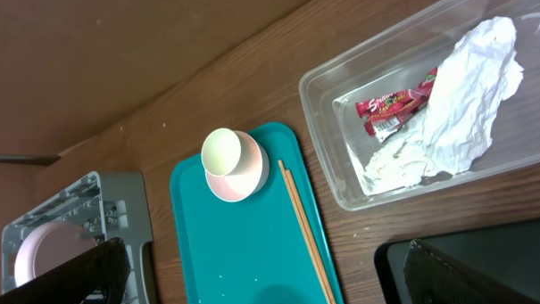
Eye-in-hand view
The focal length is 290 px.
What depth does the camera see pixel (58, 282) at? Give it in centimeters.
6.5 cm.
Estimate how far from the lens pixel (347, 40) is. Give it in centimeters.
Around 46.9 cm.
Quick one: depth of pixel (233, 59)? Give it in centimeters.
Close to 58.4 cm.
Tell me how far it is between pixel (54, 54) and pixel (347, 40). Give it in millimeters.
Approximately 494 mm.
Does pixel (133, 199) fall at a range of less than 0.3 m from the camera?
no
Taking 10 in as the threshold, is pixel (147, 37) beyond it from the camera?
yes
